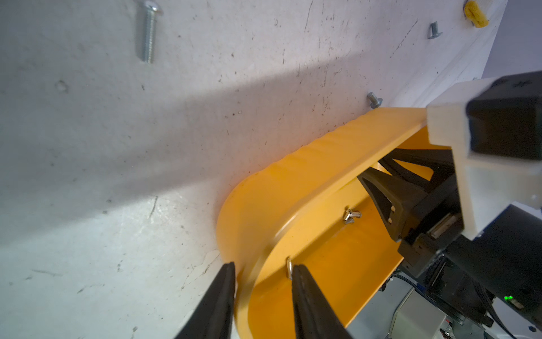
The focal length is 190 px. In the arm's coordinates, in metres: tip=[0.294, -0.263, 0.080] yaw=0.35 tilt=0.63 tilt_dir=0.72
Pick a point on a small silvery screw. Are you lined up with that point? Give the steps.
Small silvery screw: at (153, 11)
Going straight down, the gripper lands at: (224, 224)
Offset right in the picture ≈ -0.031 m
Offset up in the picture ≈ 0.116 m
Picture right, in the arm's axes = (cos(yaw), sin(yaw)) = (cos(0.35), sin(0.35)) = (0.939, 0.343)
Picture up, in the arm's axes = (-sin(yaw), cos(yaw)) = (-0.343, 0.939)
Move = offset right · picture right + offset up · picture up = -0.031 · (0.939, 0.343) + 0.116 · (-0.343, 0.939) = (-0.069, 0.098) m
Target = tip + move = (0.294, -0.263) + (-0.069, 0.098) = (0.225, -0.165) m
Distance to move = √((-0.069)² + 0.098²) = 0.120 m
Lined up (within 0.02 m)? 0.120 ≥ 0.02, so no
